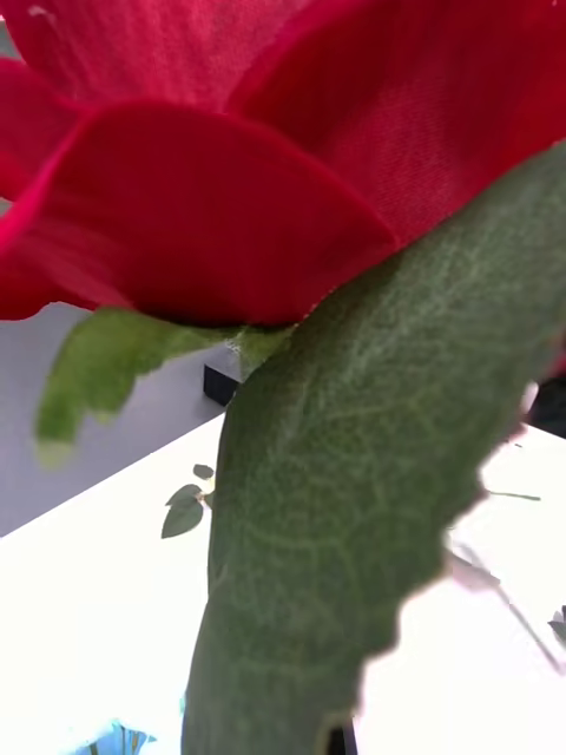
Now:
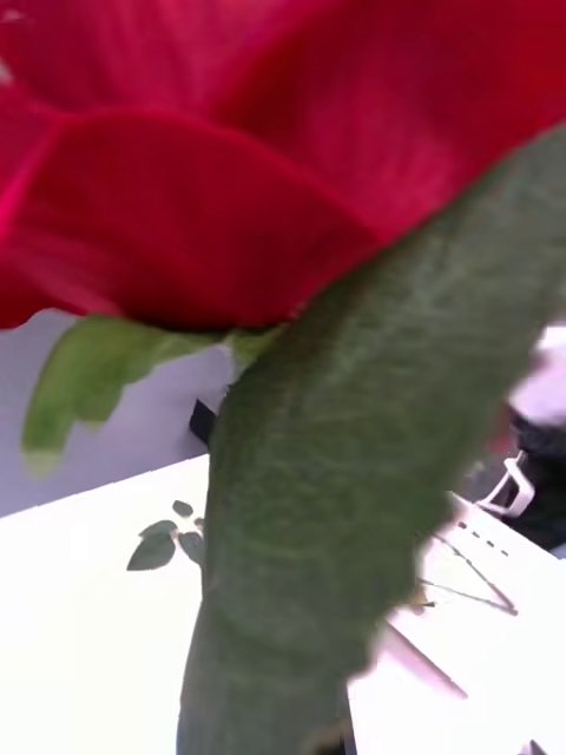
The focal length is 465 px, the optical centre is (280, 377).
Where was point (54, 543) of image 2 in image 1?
[89, 527]
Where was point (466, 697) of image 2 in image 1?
[498, 586]
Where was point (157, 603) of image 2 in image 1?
[195, 561]
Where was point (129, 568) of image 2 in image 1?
[162, 534]
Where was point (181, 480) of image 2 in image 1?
[197, 445]
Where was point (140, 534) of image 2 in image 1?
[167, 504]
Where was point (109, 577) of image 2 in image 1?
[146, 547]
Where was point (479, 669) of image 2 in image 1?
[507, 559]
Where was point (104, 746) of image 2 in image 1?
[171, 688]
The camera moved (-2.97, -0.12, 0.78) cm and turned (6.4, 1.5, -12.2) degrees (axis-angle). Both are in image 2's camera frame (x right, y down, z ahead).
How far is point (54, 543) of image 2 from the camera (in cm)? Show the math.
Same point in image 1: (89, 527)
Lens distortion: small
Without the rotation = (89, 527) rotated by (-6.4, -1.5, 12.2) degrees = (32, 540)
Disparity in x = 32 - 54 = -22 px
Pixels from centre = 32 - 280 = -248 px
Depth = (focal length * move right - pixels from centre * move ahead) / disparity = (465 * (-2.97) - (-248) * 0.78) / (-22) = (-1381.05 - (-193.44)) / (-22) = -1187.61 / (-22) = 54.0 cm
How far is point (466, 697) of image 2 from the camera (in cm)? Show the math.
Same point in image 1: (498, 586)
Lens distortion: too large to triangulate
Depth ~ 55.1 cm
